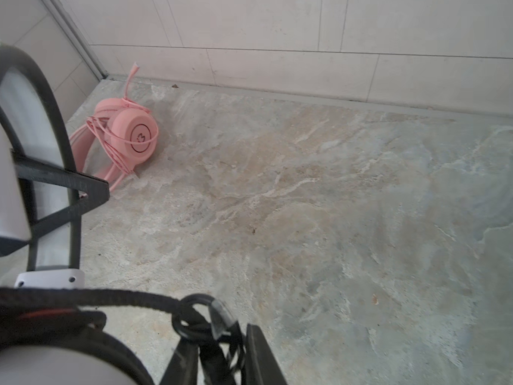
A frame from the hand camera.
how far from the pink headset located at (x=133, y=135) are the gripper tips right now 43.9 cm
